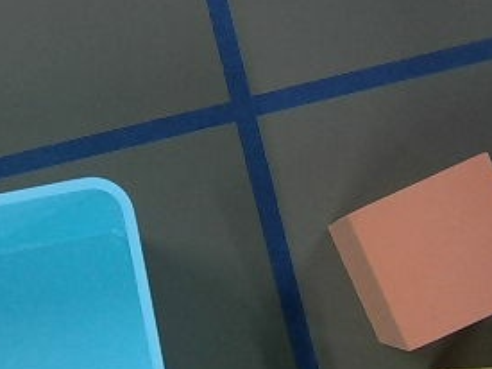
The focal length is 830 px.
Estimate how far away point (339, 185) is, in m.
0.398
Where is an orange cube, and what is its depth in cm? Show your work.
Position in the image: (439, 255)
Endpoints: (407, 189), (468, 322)
Size in pixels = √((468 - 407)² + (322 - 189)²) = 146 px
True size ≈ 5.9 cm
Distance from the camera = focal length · true size / size in pixels = 830 · 5.9 / 146 = 33.5 cm
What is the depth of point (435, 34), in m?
0.399
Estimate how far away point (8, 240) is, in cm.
37.1
